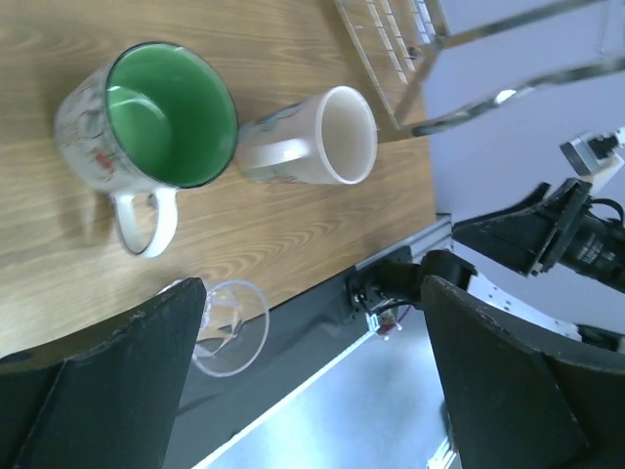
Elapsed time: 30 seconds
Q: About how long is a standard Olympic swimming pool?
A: 50 metres.
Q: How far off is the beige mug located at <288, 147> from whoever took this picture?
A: 32.5 cm
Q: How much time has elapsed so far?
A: 30 seconds have elapsed.
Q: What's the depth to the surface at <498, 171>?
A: 77.4 cm
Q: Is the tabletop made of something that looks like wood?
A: Yes, it looks like wood.
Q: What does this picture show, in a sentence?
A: It shows a robot gripper's view of two mugs, a clear glass and a wire rack on a table, with other robotic equipment nearby.
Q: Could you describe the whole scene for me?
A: Two mugs lie on their sides or tilt toward the camera on a brown wood-look table, one with a green inside and one with a white inside, and a clear glass is near the table's edge. A metal wire rack stands at the top, and black robotic parts are visible on the right beyond the table. Two dark gripper fingers reach in from the bottom of the view.
